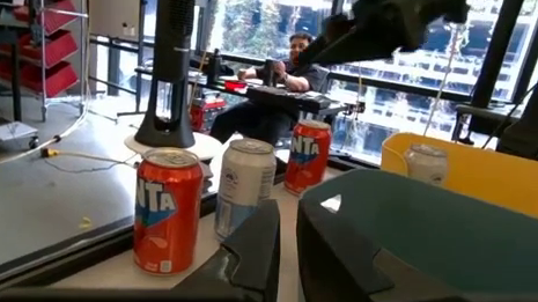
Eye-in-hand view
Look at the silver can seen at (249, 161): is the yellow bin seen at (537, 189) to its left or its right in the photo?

Right

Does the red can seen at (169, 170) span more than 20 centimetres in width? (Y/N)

N

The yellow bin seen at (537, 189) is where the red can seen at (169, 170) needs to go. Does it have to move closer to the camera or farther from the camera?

Farther

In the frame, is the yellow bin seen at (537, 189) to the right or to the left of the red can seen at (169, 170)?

Right

